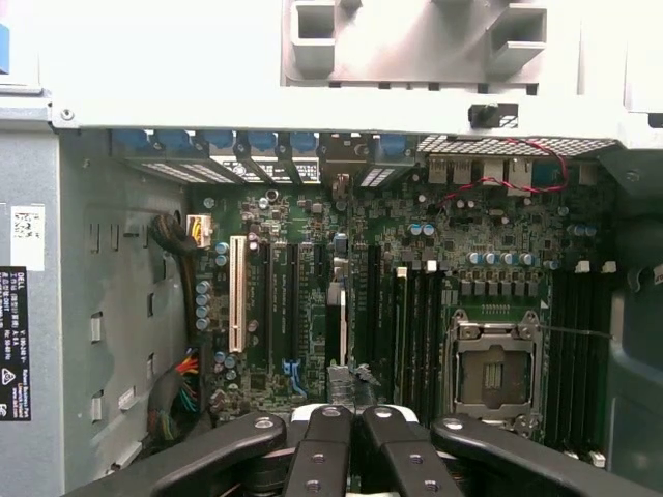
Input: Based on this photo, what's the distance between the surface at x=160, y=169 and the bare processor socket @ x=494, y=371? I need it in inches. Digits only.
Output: 10.9
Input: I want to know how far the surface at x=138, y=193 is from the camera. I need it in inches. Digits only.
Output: 9.1
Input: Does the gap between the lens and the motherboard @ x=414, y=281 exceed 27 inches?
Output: no
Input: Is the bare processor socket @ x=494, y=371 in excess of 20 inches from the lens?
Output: no
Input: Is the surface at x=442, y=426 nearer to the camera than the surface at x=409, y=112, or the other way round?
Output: surface at x=442, y=426
